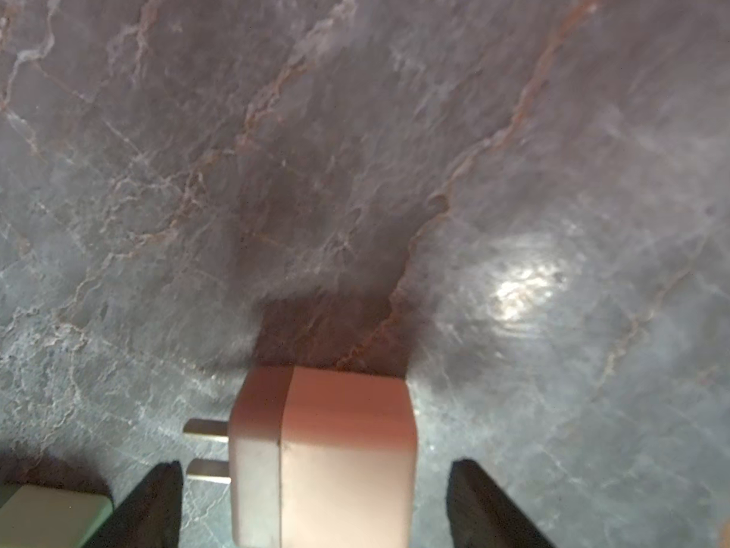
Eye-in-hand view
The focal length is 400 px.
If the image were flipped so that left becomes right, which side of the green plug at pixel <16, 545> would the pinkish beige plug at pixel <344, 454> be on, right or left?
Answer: left
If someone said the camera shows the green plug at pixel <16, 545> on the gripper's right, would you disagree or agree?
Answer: disagree
